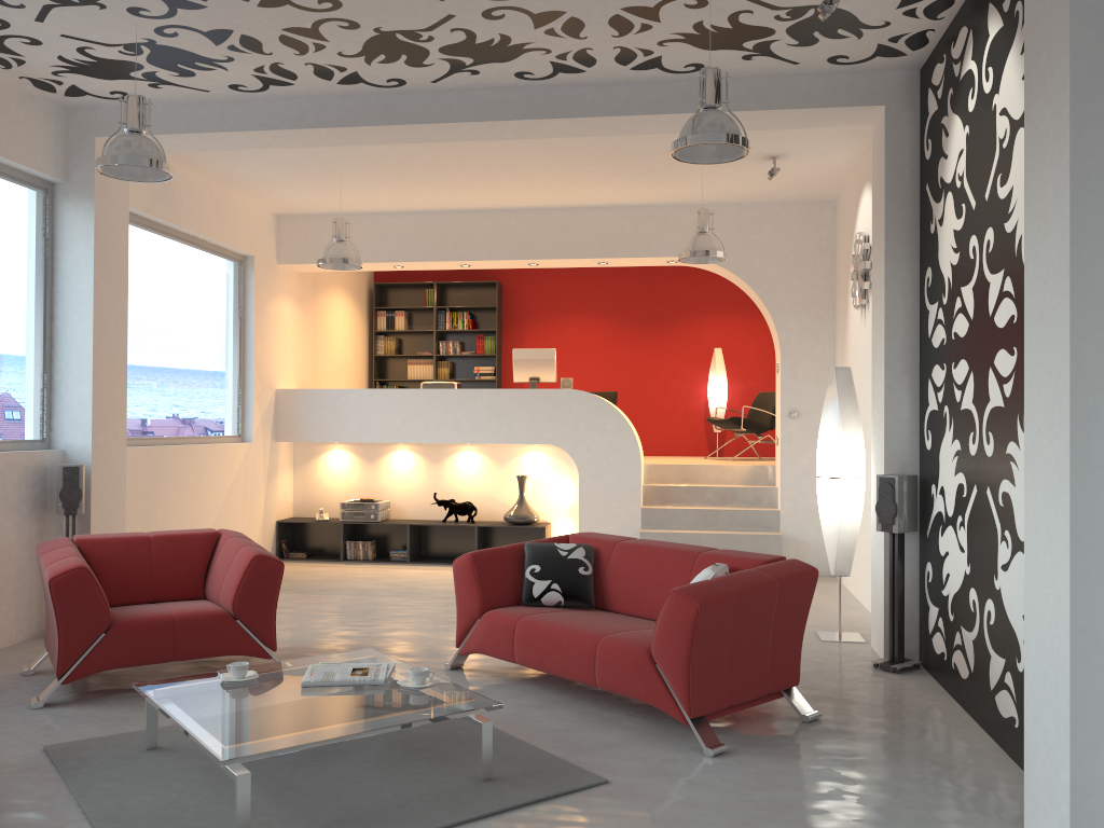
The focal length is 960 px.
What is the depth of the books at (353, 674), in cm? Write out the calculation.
Opposite edges: (304, 675), (391, 674)
Physical size: about 37.5 cm
Apparent size = sqrt((391 - 304)^2 + (675 - 674)^2) = 87 px
Distance from the camera = focal length * physical size / apparent size = 960 * 37.5 / 87 = 413.8 cm
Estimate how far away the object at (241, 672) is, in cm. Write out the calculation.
Opposite edges: (219, 676), (258, 673)
Physical size: about 16.6 cm
Apparent size = sqrt((258 - 219)^2 + (676 - 673)^2) = 39 px
Distance from the camera = focal length * physical size / apparent size = 960 * 16.6 / 39 = 408.6 cm
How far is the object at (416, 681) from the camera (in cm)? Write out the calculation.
Opposite edges: (396, 680), (440, 680)
Physical size: about 18.0 cm
Apparent size = 440 - 396 = 44 px
Distance from the camera = focal length * physical size / apparent size = 960 * 18.0 / 44 = 392.7 cm
